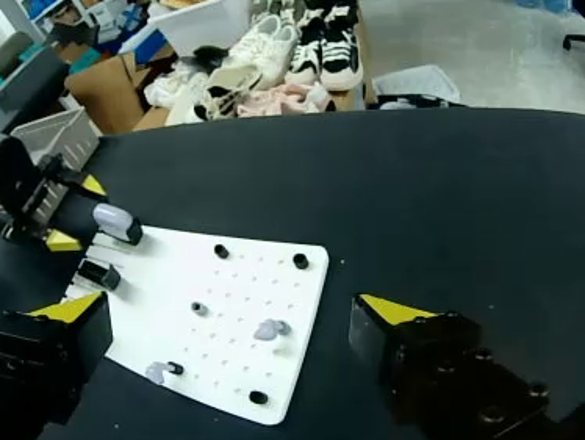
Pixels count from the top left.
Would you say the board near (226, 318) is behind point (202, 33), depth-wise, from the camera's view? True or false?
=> False.
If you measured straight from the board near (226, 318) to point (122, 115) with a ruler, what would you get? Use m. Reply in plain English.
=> Estimated: 1.595m.
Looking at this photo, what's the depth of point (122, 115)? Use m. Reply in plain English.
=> Roughly 1.493m from the viewpoint.
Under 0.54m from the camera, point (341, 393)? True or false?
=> True.
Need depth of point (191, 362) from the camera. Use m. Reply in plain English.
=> About 0.260m.
